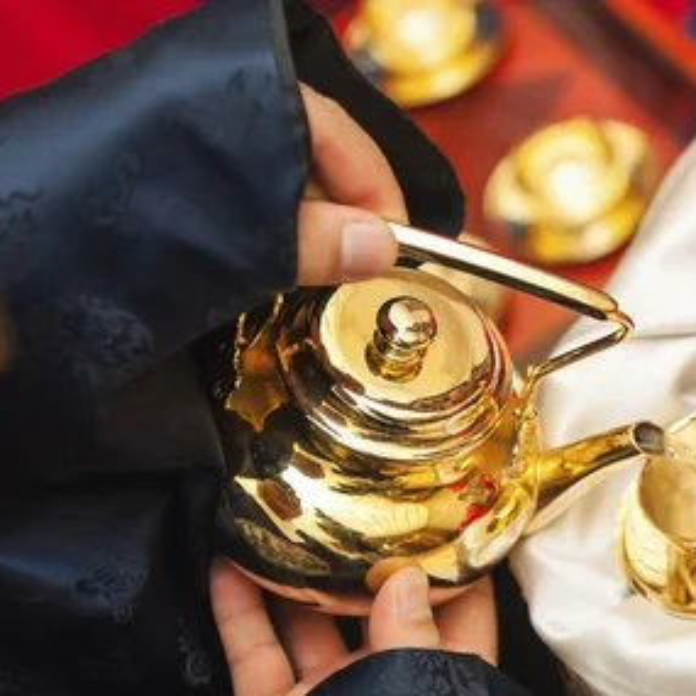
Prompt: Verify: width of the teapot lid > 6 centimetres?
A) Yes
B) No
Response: A)

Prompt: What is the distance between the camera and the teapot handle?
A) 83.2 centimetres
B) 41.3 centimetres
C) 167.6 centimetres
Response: A)

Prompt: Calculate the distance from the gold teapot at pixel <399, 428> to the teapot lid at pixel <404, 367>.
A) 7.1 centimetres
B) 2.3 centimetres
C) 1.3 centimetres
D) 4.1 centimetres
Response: B)

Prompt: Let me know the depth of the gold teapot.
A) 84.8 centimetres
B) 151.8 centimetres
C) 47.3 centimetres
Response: A)

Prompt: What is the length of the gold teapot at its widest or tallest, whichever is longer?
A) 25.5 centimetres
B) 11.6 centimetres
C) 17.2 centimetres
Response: C)

